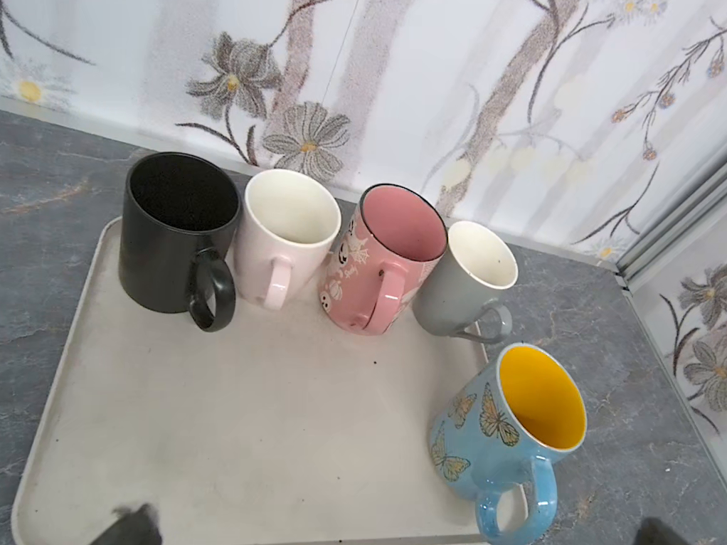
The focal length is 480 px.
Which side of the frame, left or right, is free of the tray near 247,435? right
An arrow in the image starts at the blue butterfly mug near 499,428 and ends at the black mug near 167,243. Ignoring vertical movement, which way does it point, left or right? left
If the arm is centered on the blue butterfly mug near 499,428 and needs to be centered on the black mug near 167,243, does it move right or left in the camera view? left
